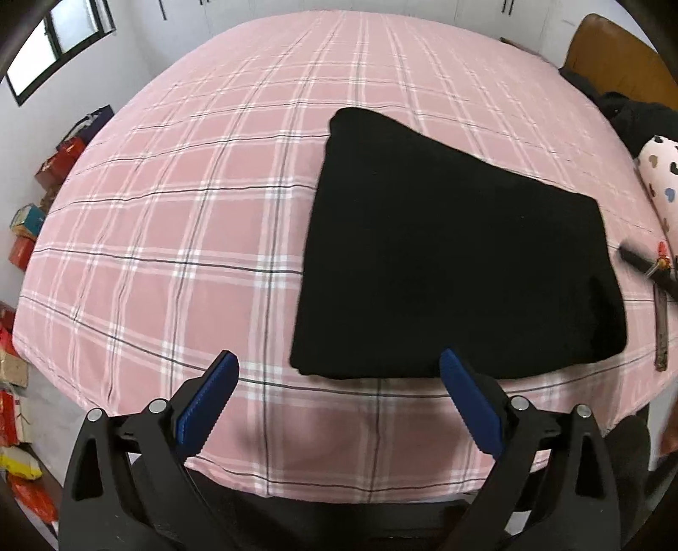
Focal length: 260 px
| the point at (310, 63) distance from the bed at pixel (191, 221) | 0.345 metres |
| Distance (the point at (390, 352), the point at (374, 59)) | 0.479 metres |
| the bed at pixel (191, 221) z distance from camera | 0.210 metres |
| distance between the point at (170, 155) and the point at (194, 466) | 0.326 metres |
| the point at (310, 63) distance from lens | 0.332 metres |
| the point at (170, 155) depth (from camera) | 0.249 metres |
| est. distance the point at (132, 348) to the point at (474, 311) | 0.259 metres |
